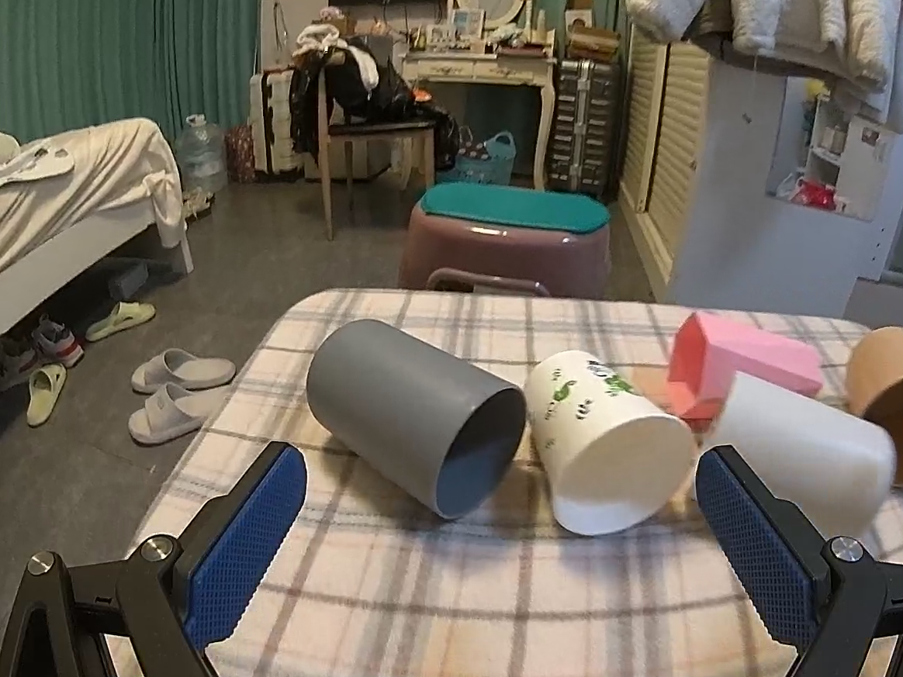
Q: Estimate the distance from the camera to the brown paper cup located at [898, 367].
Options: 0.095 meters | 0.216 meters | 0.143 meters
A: 0.216 meters
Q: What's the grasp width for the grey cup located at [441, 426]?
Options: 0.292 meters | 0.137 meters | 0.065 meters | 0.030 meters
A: 0.065 meters
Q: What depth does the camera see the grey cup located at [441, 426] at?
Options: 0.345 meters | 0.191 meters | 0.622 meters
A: 0.191 meters
